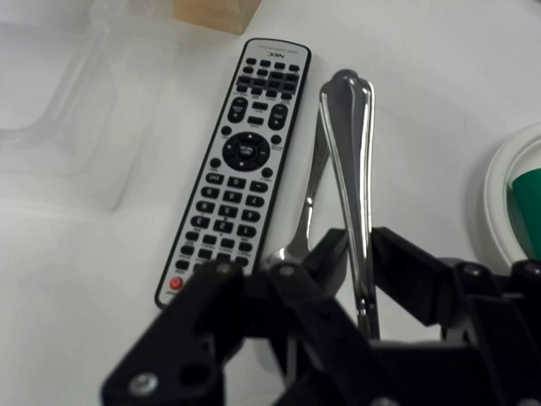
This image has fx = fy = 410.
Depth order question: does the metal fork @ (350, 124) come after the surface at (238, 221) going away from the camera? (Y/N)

N.

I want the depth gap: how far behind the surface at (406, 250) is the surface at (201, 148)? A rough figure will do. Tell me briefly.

Estimated 6 in.

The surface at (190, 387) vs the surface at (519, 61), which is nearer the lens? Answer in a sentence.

I'd say the surface at (190, 387).

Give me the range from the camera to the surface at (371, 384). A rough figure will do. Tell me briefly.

Close to 3 in.

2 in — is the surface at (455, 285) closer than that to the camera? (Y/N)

N.

